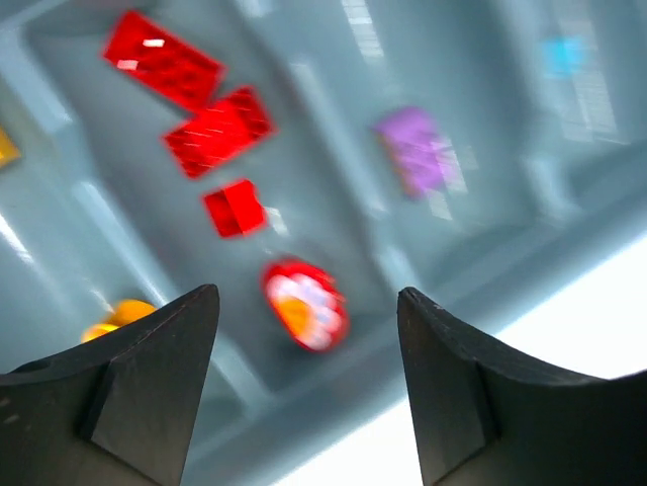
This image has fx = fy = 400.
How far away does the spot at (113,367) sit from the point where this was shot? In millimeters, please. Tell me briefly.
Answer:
The spot at (113,367) appears at a camera distance of 76 mm.
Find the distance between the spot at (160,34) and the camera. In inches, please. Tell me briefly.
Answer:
Seen from the camera, the spot at (160,34) lies at a depth of 8.7 in.
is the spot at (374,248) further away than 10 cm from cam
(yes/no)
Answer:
Yes
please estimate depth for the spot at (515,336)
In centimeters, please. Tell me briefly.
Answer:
Seen from the camera, the spot at (515,336) lies at a depth of 34.8 cm.
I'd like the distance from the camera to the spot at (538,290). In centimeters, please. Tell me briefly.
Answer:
The spot at (538,290) appears at a camera distance of 23.2 cm.
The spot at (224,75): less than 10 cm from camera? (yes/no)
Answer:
No
